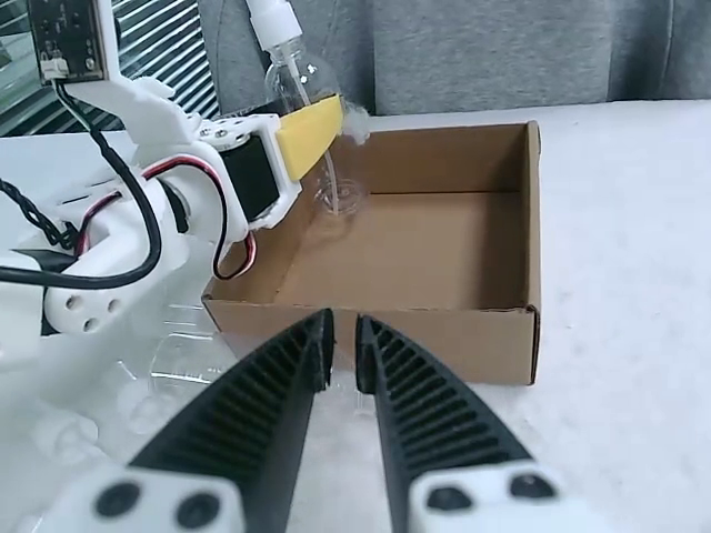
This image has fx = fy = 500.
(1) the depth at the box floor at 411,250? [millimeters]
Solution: 350 millimeters or so.
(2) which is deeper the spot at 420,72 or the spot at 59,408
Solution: The spot at 420,72 is further.
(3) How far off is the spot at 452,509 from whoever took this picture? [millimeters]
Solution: It's roughly 72 millimeters from the lens.
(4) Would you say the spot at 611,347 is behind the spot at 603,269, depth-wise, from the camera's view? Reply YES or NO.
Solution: NO
